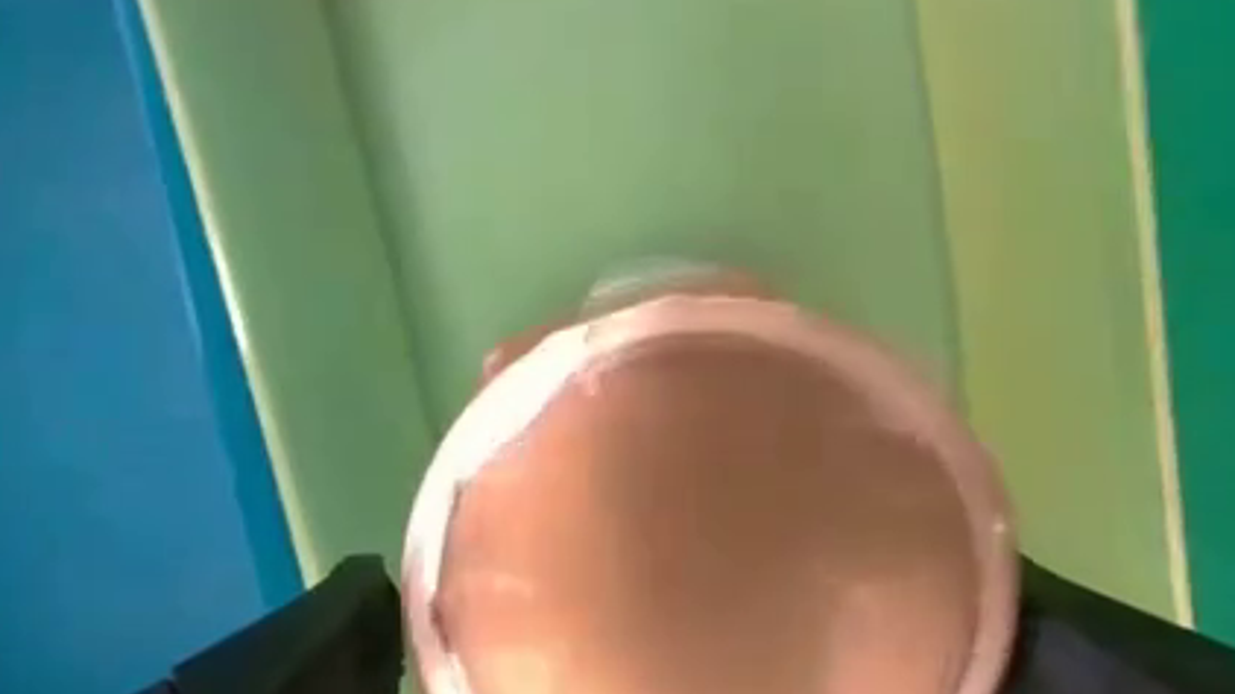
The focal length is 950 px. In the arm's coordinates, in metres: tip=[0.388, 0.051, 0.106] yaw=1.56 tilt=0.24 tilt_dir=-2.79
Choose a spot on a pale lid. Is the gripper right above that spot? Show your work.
Pale lid: at (443, 537)
Where the gripper would land: (684, 608)
Offset right in the image ≈ -0.025 m
Offset up in the image ≈ 0.011 m
Image right, in the arm's axes = (cos(yaw), sin(yaw)) = (cos(1.56), sin(1.56)) = (0.011, 1.000)
Image up, in the arm's axes = (-sin(yaw), cos(yaw)) = (-1.000, 0.011)
Move = offset right · image right + offset up · image up = -0.025 · (0.011, 1.000) + 0.011 · (-1.000, 0.011) = (-0.011, -0.025) m
Target = tip + move = (0.388, 0.051) + (-0.011, -0.025) = (0.377, 0.026) m
Distance to move = √((-0.011)² + (-0.025)²) = 0.027 m
Lined up (within 0.02 m)? 0.027 ≥ 0.02, so no
